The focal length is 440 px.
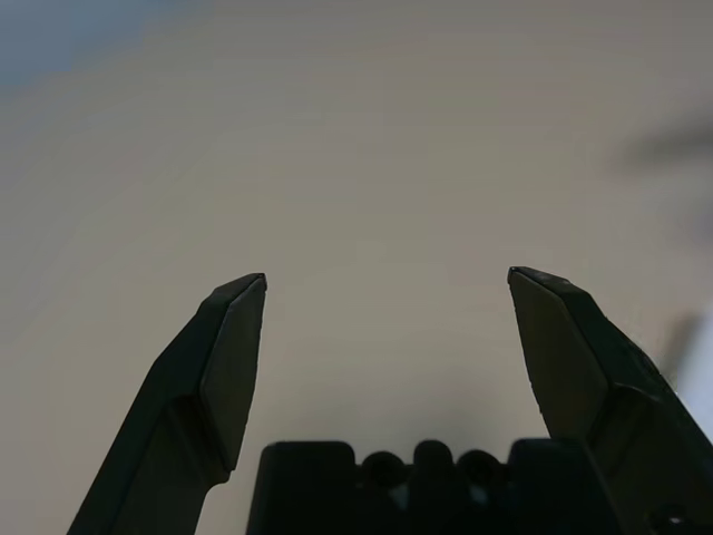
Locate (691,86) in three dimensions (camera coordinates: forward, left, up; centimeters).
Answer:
(40.5, -30.8, 16.7)

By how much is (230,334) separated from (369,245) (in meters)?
0.231

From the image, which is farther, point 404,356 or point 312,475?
point 404,356

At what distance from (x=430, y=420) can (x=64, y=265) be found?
318 millimetres

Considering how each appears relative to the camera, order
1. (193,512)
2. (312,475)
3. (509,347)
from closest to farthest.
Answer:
(312,475)
(193,512)
(509,347)

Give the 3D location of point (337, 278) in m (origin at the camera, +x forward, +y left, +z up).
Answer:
(0.305, 0.014, -0.007)

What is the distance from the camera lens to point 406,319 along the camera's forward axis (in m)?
0.274

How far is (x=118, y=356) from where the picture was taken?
0.942 feet

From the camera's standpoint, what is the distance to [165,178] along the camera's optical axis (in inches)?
16.84

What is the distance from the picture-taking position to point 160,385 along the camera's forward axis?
3.10 inches

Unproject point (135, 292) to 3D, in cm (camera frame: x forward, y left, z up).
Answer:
(32.5, 16.4, -1.8)

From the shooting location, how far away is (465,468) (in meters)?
0.062

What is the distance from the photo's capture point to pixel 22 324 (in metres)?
0.321

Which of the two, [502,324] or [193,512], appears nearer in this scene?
[193,512]

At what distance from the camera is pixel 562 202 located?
0.327 m

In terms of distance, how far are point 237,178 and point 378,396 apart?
0.257 metres

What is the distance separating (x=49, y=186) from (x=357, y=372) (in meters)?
0.402

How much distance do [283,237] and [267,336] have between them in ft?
0.298

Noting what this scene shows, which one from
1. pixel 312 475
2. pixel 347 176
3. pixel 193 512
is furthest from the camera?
pixel 347 176

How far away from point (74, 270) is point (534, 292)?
36.6cm

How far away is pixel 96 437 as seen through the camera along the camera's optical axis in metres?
0.249

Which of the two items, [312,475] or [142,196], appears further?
[142,196]

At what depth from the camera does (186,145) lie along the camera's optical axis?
1.531 feet
